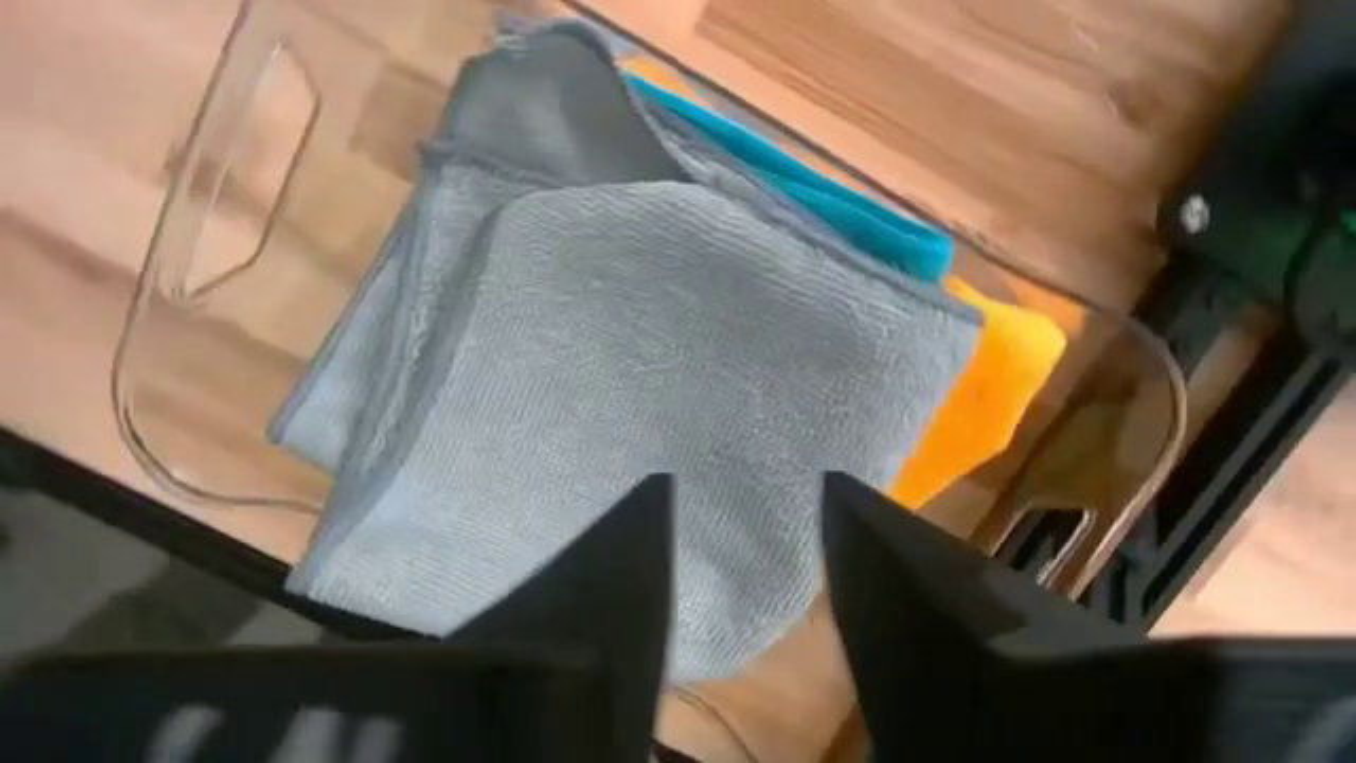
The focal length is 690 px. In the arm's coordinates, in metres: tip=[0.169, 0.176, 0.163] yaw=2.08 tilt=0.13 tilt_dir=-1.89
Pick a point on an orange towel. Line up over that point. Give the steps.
Orange towel: at (994, 393)
Where the gripper would land: (757, 390)
Error right in the image ≈ 0.069 m
Error up in the image ≈ -0.009 m
Image right, in the arm's axes = (cos(yaw), sin(yaw)) = (cos(2.08), sin(2.08)) = (-0.487, 0.873)
Image up, in the arm's axes = (-sin(yaw), cos(yaw)) = (-0.873, -0.487)
Move = error right × image right + error up × image up = 0.069 × (-0.487, 0.873) + (-0.009) × (-0.873, -0.487) = (-0.026, 0.065) m
Goal = tip + move = (0.169, 0.176) + (-0.026, 0.065) = (0.143, 0.241) m
Distance to move = √((-0.026)² + 0.065²) = 0.070 m
Lined up to begin with (within 0.02 m)? 0.070 ≥ 0.02, so no
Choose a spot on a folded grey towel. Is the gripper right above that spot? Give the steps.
Folded grey towel: at (617, 361)
Where the gripper would land: (757, 390)
Error right in the image ≈ -0.035 m
Error up in the image ≈ 0.007 m
Image right, in the arm's axes = (cos(yaw), sin(yaw)) = (cos(2.08), sin(2.08)) = (-0.487, 0.873)
Image up, in the arm's axes = (-sin(yaw), cos(yaw)) = (-0.873, -0.487)
Move = error right × image right + error up × image up = -0.035 × (-0.487, 0.873) + 0.007 × (-0.873, -0.487) = (0.011, -0.034) m
Goal = tip + move = (0.169, 0.176) + (0.011, -0.034) = (0.180, 0.142) m
Distance to move = √(0.011² + (-0.034)²) = 0.036 m
Lined up (within 0.02 m)? 0.036 ≥ 0.02, so no
